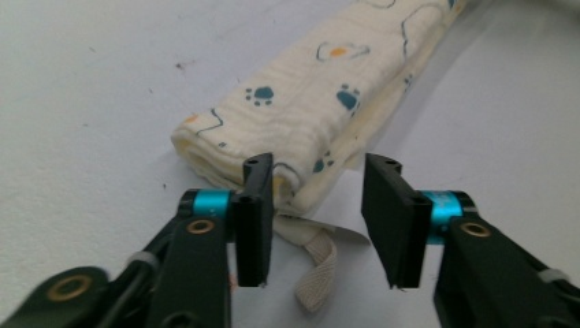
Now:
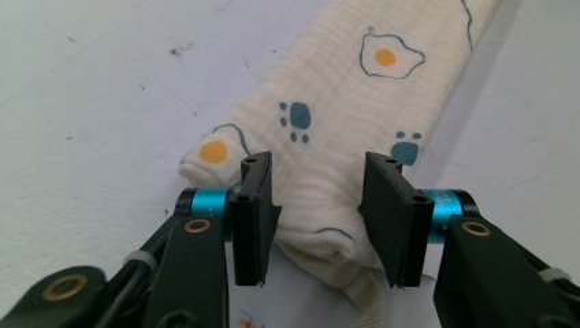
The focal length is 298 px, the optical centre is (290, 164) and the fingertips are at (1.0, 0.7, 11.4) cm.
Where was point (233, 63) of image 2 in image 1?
[227, 78]
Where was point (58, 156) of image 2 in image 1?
[74, 139]
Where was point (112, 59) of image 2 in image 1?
[126, 67]
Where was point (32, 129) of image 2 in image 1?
[53, 116]
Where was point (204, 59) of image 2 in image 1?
[204, 73]
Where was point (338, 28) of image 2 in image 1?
[305, 48]
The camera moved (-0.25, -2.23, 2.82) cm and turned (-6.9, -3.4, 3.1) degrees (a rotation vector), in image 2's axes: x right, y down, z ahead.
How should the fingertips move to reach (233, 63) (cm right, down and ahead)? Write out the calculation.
Match in image 1: (227, 78)
Lens distortion: small
With the camera's turn undone = (227, 78) rotated by (6.9, 3.4, -3.1) degrees = (237, 42)
Shift in y = 42 − 63 = -21 px
Pixels from centre = 42 − 164 = -122 px
Depth = (focal length × move down − pixels from centre × move ahead) / shift = (298 × (-2.23) − (-122) × 2.82) / (-21) = (-664.54 − (-344.04)) / (-21) = -320.5 / (-21) = 15.3 cm
Right of the camera = (x − centre x) × depth / focal length = (233 − 290) × 15.3 / 298 = -2.9 cm
Down from the camera = (y − centre y) × depth / focal length = (63 − 164) × 15.3 / 298 = -5.2 cm
From the fingertips = (right, down, depth) − fingertips = (-2.9, -5.2, 15.3) − (1.0, 0.7, 11.4) = (-3.9, -5.9, 3.9) cm
Would the fingertips close on that exact spot? no
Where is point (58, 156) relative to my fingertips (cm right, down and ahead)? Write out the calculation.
Match in image 1: (74, 139)
Lens distortion: small
With the camera's turn undone = (74, 139) rotated by (6.9, 3.4, -3.1) degrees = (95, 115)
Shift in y = 115 − 156 = -41 px
Pixels from centre = 115 − 164 = -49 px
Depth = (focal length × move down − pixels from centre × move ahead) / shift = (298 × (-2.23) − (-49) × 2.82) / (-41) = (-664.54 − (-138.18)) / (-41) = -526.36 / (-41) = 12.8 cm
Right of the camera ≈ -10.1 cm
Down from the camera ≈ -0.3 cm
From the fingertips = (right, down, depth) − fingertips = (-10.1, -0.3, 12.8) − (1.0, 0.7, 11.4) = (-11.1, -1.0, 1.4) cm
Would the fingertips close on that exact spot? no
